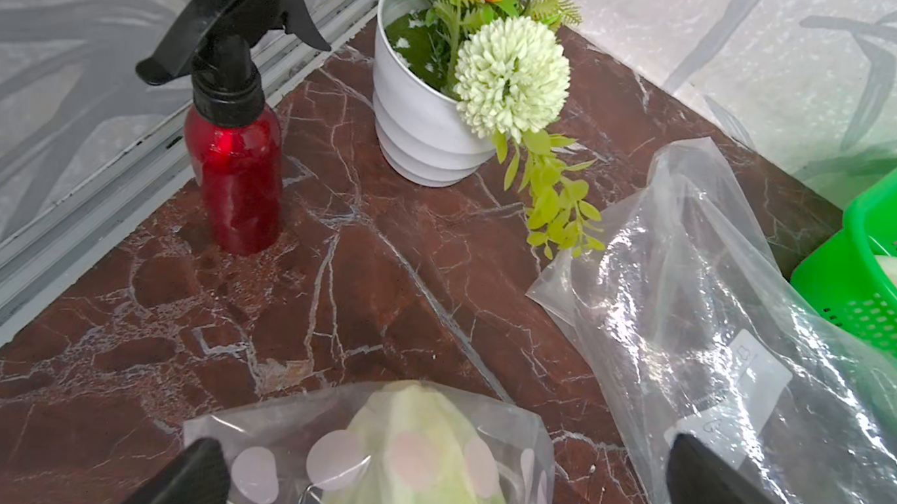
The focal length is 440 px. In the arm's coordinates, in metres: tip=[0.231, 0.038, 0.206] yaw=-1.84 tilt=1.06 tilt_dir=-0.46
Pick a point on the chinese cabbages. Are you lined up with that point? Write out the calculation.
Chinese cabbages: pixel (413, 474)
Going straight down, the gripper lands at: (357, 484)
Offset right in the image ~ 0.023 m
Offset up in the image ~ 0.004 m
Image right, in the arm's axes = (cos(yaw), sin(yaw)) = (cos(-1.84), sin(-1.84)) = (-0.266, -0.964)
Image up, in the arm's axes = (-sin(yaw), cos(yaw)) = (0.964, -0.266)
Move = offset right * image right + offset up * image up = 0.023 * (-0.266, -0.964) + 0.004 * (0.964, -0.266) = (-0.002, -0.023) m
Target = tip + move = (0.231, 0.038) + (-0.002, -0.023) = (0.229, 0.015) m
Length of the move = sqrt((-0.002)**2 + (-0.023)**2) = 0.023 m
Lined up (within 0.02 m)? 0.023 >= 0.02, so no
